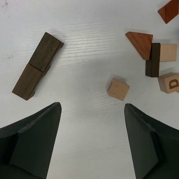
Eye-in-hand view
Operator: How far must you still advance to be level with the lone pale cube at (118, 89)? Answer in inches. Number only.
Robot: 3.4
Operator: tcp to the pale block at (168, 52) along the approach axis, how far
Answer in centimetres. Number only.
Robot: 13.0
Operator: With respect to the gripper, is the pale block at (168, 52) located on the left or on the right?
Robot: right
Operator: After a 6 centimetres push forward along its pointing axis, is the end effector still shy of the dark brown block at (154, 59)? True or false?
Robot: True
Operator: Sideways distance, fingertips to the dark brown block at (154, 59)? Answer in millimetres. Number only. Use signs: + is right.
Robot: +101
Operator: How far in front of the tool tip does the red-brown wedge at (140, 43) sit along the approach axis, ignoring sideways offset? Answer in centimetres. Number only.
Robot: 13.6
